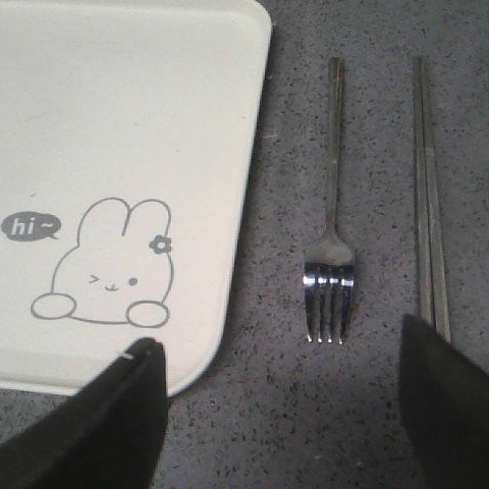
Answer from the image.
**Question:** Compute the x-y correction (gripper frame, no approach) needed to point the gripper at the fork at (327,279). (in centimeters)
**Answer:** right 2.1 centimeters, down 3.6 centimeters

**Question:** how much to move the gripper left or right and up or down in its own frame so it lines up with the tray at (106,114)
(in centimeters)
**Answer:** left 10.7 centimeters, up 3.1 centimeters

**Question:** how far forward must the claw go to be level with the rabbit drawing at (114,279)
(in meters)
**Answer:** ~0.128 meters

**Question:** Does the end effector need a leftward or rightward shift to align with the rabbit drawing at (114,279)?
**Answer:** left

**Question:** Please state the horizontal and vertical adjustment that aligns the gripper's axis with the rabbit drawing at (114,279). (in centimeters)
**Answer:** left 8.4 centimeters, down 3.9 centimeters

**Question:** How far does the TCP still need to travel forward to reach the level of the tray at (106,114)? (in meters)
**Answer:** ~0.211 meters

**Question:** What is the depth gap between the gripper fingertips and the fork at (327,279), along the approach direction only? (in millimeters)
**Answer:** ~123 millimeters

